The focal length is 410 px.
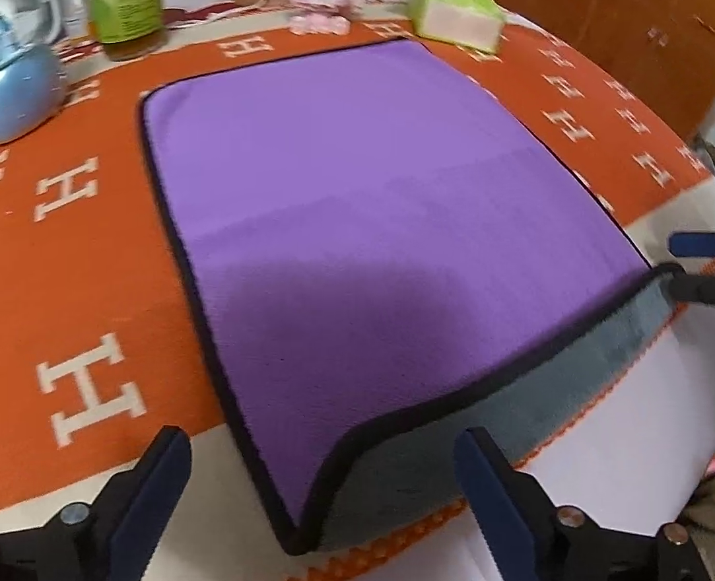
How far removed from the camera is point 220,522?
13.1 cm

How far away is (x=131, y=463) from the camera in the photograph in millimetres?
136

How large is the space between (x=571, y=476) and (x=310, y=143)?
0.795 feet

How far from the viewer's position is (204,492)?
0.136 metres

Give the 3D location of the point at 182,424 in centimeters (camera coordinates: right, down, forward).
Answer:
(-7.2, 5.5, 15.0)

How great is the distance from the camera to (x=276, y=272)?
192 millimetres

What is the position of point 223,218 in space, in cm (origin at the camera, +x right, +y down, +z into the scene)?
(-7.1, -3.9, 20.6)

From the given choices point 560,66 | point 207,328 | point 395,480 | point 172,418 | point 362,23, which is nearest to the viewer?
point 395,480

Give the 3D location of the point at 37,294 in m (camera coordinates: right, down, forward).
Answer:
(-0.171, -0.002, 0.169)

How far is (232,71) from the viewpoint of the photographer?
299 mm

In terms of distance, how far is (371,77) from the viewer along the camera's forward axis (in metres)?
0.315

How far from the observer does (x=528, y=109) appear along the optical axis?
0.346 metres

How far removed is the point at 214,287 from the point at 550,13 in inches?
86.90

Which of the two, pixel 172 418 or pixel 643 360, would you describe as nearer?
pixel 172 418

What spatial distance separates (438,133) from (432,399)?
0.203m

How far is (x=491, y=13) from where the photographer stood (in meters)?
0.374

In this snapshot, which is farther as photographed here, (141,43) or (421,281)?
(141,43)

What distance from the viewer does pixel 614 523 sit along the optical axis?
14.9 centimetres

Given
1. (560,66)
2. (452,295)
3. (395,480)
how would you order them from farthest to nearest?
(560,66), (452,295), (395,480)

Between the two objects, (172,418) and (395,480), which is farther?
(172,418)

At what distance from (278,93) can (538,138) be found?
0.704ft

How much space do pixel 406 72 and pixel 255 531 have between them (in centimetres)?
36.1

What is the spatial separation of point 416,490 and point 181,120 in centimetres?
27.1
